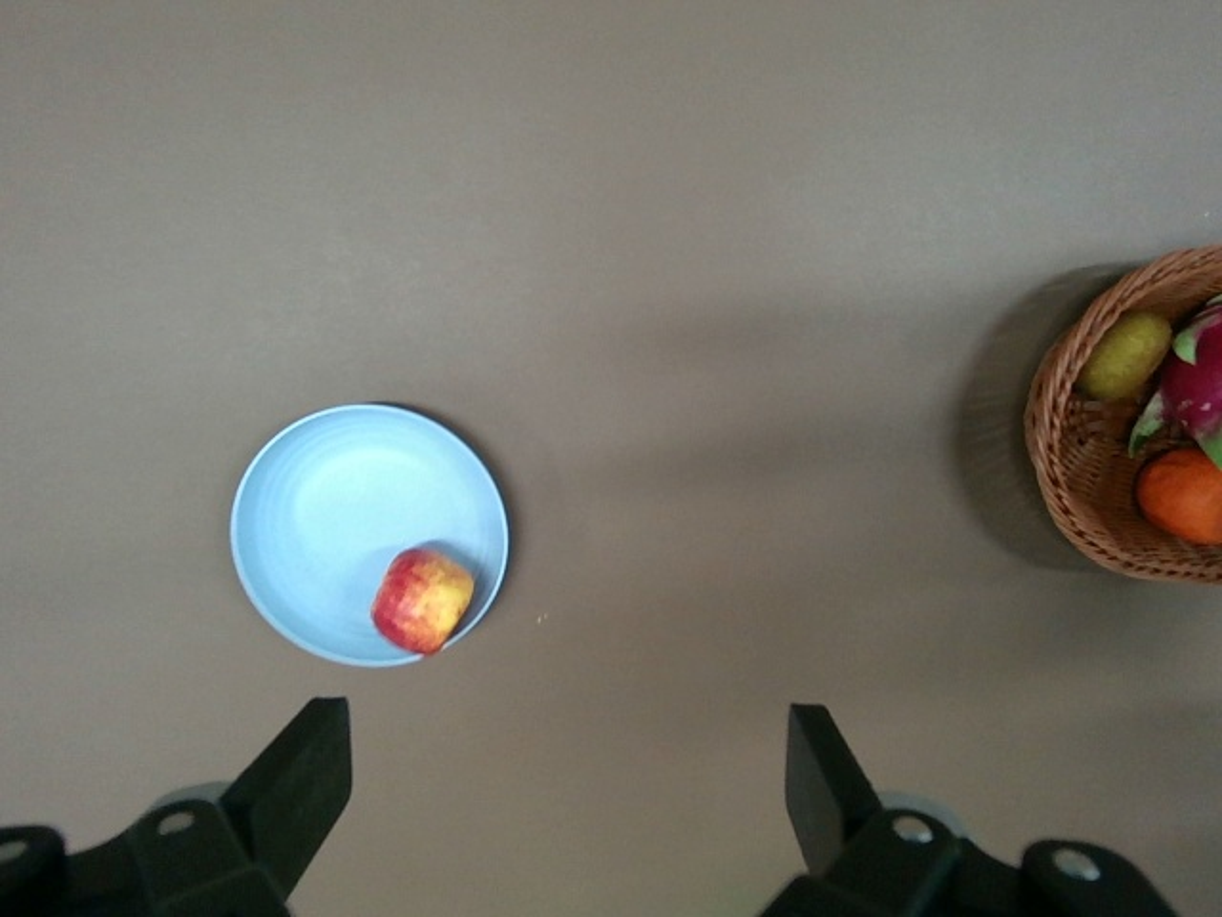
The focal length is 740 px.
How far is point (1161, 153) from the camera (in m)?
0.553
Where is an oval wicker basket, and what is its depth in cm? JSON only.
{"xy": [1072, 440], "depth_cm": 57.7}
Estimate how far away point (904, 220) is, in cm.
54.8
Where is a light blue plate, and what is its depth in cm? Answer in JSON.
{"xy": [327, 505], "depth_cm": 55.0}
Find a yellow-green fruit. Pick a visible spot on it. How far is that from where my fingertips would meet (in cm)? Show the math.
Where the fingertips would meet: at (570, 746), depth ≈ 16.4 cm
Yellow-green fruit: at (1129, 354), depth ≈ 51.3 cm
Ahead = object depth - fingertip depth = 51.3 - 16.4 = 34.9 cm
Right of the fingertips ≈ 36.9 cm
Down from the fingertips ≈ -14.1 cm
Straight-line distance = √(ahead² + right² + down²) = √(34.9² + 36.9² + (-14.1)²) = 52.7 cm
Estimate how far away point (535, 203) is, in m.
0.525
